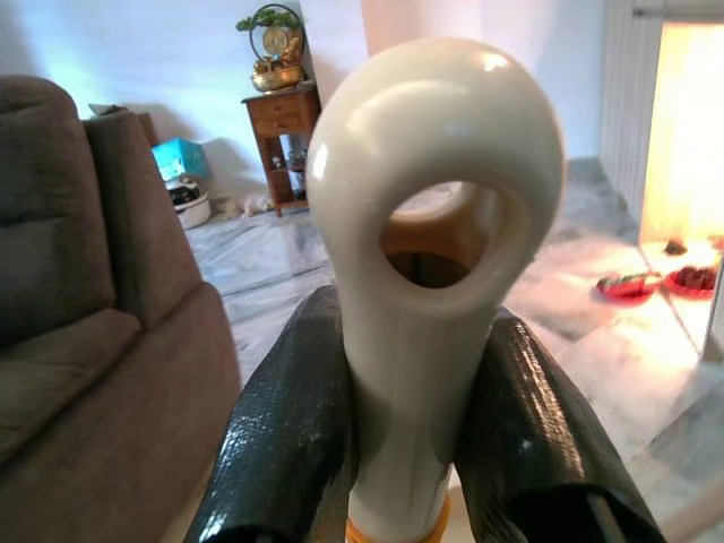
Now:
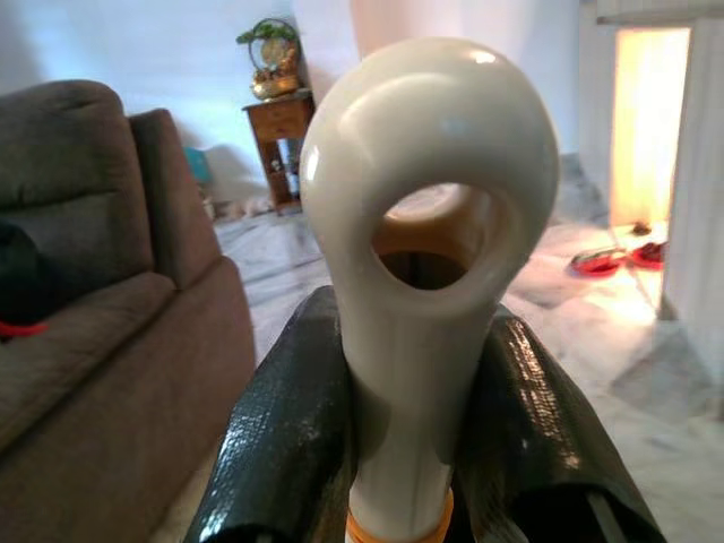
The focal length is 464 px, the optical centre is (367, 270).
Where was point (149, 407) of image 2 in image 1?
[102, 478]
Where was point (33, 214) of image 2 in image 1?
out of view
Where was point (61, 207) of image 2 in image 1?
out of view
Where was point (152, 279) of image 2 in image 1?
[110, 320]
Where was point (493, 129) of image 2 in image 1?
moved
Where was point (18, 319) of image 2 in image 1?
out of view
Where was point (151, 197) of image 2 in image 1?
[110, 220]
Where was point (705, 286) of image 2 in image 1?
out of view
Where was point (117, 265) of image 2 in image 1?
[65, 304]
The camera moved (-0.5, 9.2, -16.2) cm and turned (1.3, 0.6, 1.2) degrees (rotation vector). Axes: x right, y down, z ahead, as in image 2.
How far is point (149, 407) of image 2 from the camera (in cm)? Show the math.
In image 1: (102, 478)
Lens distortion: small
Without the rotation = (102, 478) rotated by (-1.3, -0.6, -1.2) degrees = (97, 498)
Parallax in y = 498 - 407 = 91 px
Pixels from centre = 498 - 270 = 228 px
Depth = (focal length · move down - pixels from centre · move ahead) / parallax = (464 · 9.2 - 228 · (-16.2)) / 91 = (4268.8 - (-3693.6)) / 91 = 7962.4 / 91 = 87.5 cm
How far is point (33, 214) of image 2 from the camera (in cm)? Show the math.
In image 1: out of view, so can't triangulate
Depth ≈ 86.9 cm
